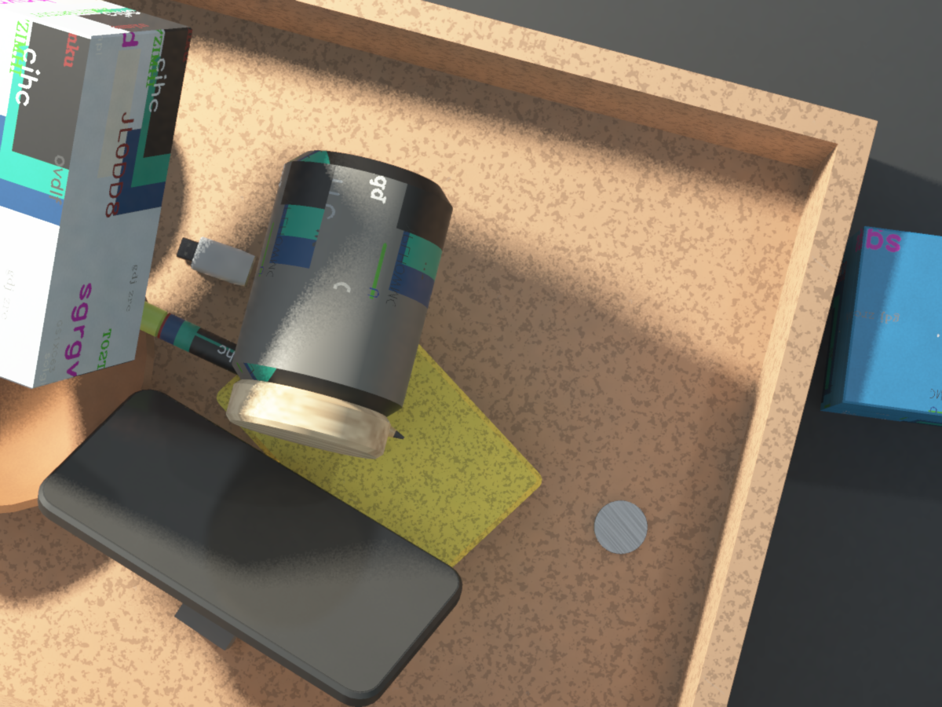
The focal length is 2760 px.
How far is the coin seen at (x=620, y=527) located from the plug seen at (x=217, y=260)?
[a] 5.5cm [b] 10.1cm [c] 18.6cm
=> [c] 18.6cm
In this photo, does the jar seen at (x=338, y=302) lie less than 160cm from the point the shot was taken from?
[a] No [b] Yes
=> [b] Yes
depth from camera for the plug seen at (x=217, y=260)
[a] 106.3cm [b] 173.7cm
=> [a] 106.3cm
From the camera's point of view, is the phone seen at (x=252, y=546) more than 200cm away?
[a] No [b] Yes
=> [a] No
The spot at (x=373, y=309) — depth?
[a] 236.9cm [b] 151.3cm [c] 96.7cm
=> [c] 96.7cm
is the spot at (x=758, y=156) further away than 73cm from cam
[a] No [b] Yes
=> [b] Yes
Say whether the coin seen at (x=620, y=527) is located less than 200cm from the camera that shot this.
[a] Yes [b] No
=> [a] Yes
